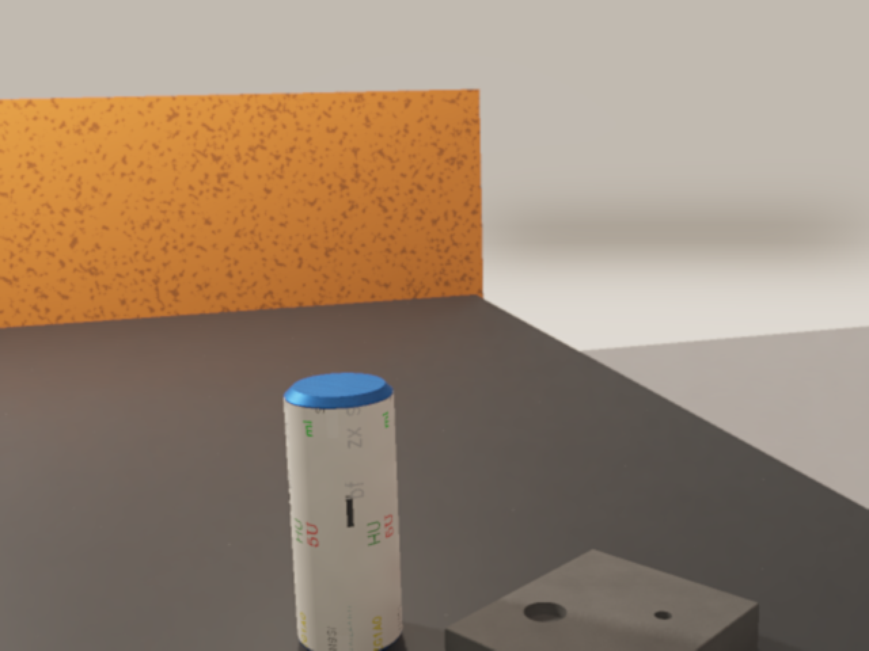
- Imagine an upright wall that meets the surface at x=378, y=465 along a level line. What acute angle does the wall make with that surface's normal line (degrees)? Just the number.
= 90
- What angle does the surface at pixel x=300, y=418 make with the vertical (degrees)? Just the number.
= 0
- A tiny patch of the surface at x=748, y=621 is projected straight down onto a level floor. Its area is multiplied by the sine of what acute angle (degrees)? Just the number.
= 1
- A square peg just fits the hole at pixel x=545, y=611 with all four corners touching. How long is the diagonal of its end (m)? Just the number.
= 0.02
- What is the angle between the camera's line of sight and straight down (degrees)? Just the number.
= 79
